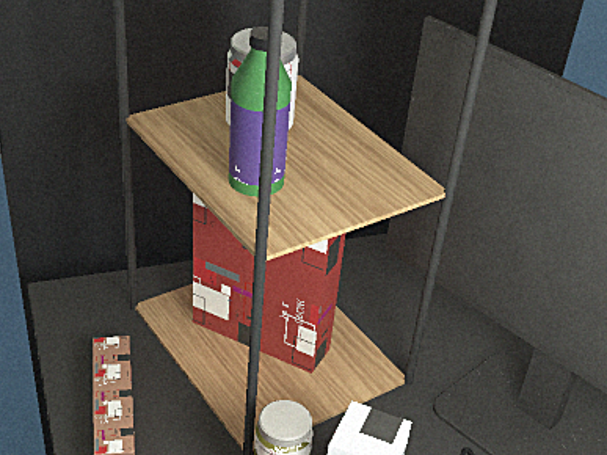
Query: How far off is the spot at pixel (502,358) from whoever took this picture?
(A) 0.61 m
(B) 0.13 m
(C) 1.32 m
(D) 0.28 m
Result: C
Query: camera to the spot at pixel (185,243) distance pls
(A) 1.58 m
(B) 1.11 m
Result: A
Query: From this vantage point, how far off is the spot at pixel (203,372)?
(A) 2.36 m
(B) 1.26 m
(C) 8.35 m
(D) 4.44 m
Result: B
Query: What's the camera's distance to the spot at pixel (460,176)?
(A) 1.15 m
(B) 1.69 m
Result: A
